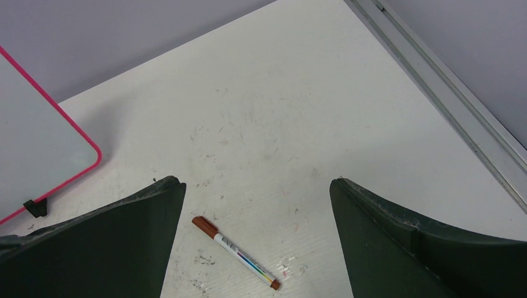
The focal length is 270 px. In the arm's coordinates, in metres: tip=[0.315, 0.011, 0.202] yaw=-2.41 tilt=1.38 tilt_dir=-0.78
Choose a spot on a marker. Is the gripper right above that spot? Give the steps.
Marker: pixel (200, 220)
Going straight down, the gripper lands at: (307, 241)
Error right in the image ≈ -0.139 m
Error up in the image ≈ 0.032 m
Image right, in the arm's axes = (cos(yaw), sin(yaw)) = (cos(-2.41), sin(-2.41)) = (-0.744, -0.668)
Image up, in the arm's axes = (-sin(yaw), cos(yaw)) = (0.668, -0.744)
Move = error right * image right + error up * image up = -0.139 * (-0.744, -0.668) + 0.032 * (0.668, -0.744) = (0.125, 0.069) m
New position = tip + move = (0.315, 0.011) + (0.125, 0.069) = (0.440, 0.080) m
Length of the move = sqrt(0.125^2 + 0.069^2) = 0.143 m
Lined up (within 0.02 m)? 0.143 >= 0.02, so no
